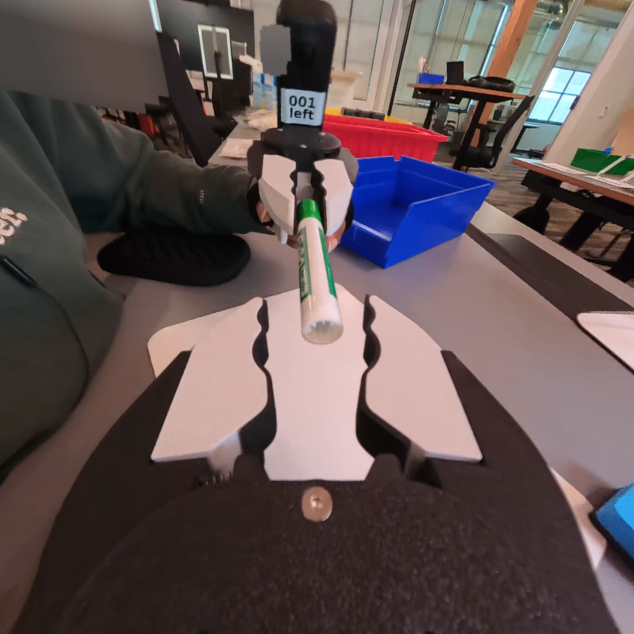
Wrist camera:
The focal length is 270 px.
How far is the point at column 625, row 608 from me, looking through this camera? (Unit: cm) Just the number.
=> 14.8
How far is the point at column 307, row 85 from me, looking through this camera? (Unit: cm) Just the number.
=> 22.7
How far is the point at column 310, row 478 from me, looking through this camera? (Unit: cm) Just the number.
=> 18.0
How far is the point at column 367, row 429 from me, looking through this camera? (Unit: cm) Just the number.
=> 7.3
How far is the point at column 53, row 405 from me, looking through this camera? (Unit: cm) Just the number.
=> 18.5
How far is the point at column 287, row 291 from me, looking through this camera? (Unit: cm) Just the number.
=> 33.9
